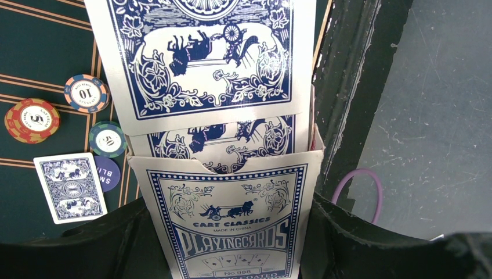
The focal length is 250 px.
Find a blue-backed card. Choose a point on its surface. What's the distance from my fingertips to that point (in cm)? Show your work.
Where the fingertips would meet: at (236, 182), depth ≈ 14.8 cm
Blue-backed card: at (67, 172), depth ≈ 28.9 cm
Forward = object depth − fingertip depth = 28.9 − 14.8 = 14.1 cm
Right of the fingertips ≈ -20.6 cm
Down from the fingertips ≈ 1.2 cm
Straight-line distance = √(forward² + right² + down²) = √(14.1² + (-20.6)² + 1.2²) = 25.0 cm
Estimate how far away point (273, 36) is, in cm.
7.6
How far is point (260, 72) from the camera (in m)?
0.080
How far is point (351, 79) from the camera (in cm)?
34.5
